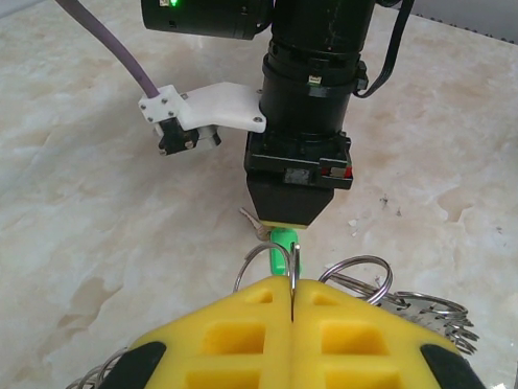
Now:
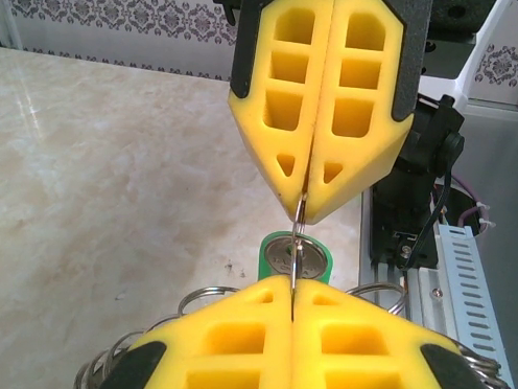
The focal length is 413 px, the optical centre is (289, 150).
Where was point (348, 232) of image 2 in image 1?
out of view
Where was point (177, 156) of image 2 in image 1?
hidden
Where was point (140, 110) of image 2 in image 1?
hidden
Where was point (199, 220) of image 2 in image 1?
[357, 146]
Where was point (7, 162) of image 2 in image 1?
[180, 53]
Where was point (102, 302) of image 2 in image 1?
hidden
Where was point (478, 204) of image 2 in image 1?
out of view
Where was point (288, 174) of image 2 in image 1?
moved
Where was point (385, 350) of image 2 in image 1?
on the gripper
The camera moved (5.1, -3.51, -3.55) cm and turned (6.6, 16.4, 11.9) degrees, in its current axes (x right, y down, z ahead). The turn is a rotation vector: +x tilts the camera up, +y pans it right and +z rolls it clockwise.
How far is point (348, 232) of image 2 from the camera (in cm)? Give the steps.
Same point in image 1: out of view, so can't triangulate
Depth by eye: about 45.8 cm
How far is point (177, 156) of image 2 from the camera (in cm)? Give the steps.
Same point in image 1: hidden, so can't triangulate
Depth by eye: about 54.3 cm
